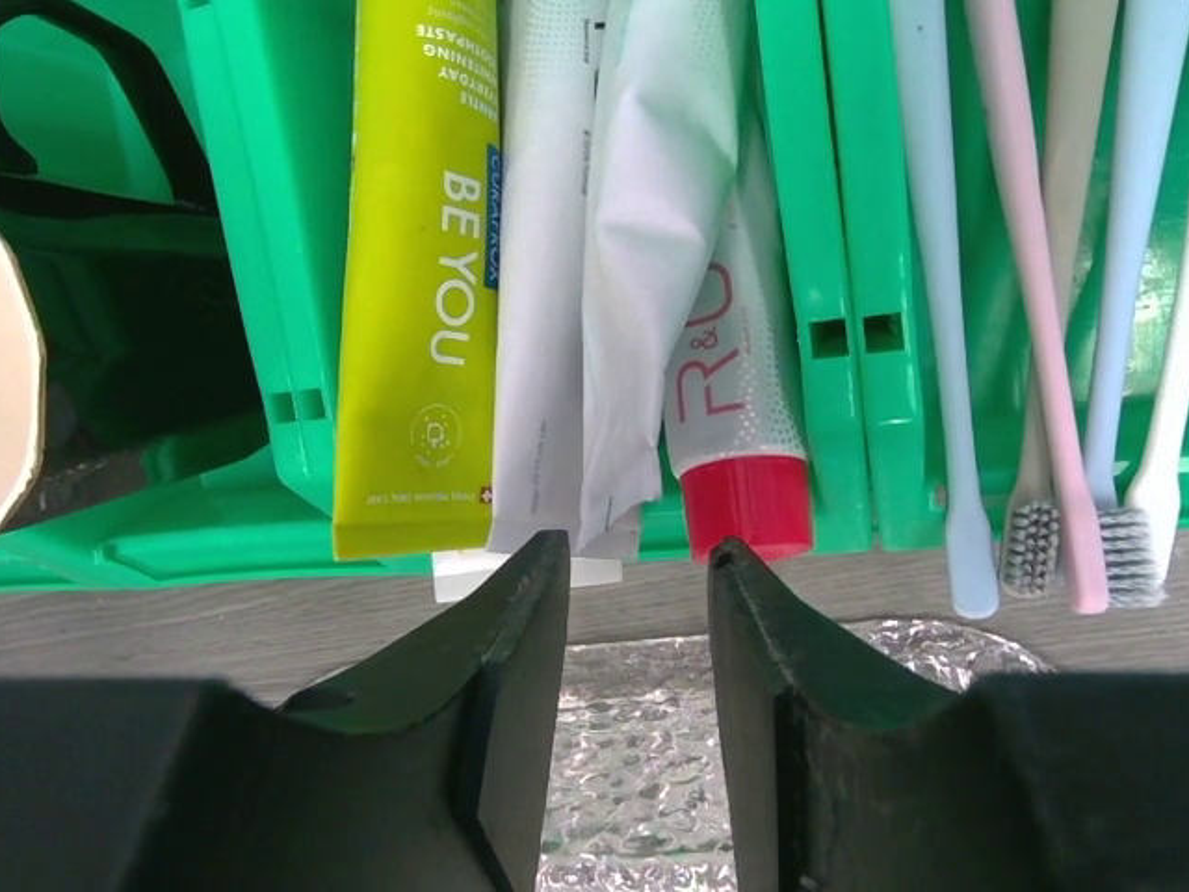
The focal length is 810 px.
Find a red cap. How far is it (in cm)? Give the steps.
Pixel: (744, 493)
Edge pixels: (686, 513), (810, 506)
Span in pixels = √((810 - 686)² + (513 - 506)²) = 124 px
Real span ≈ 2.6 cm
Distance from the camera = focal length · real span / span in pixels = 810 · 2.6 / 124 = 17.0 cm
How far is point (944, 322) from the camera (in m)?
0.171
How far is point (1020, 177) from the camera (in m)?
0.165
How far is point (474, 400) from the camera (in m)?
0.176
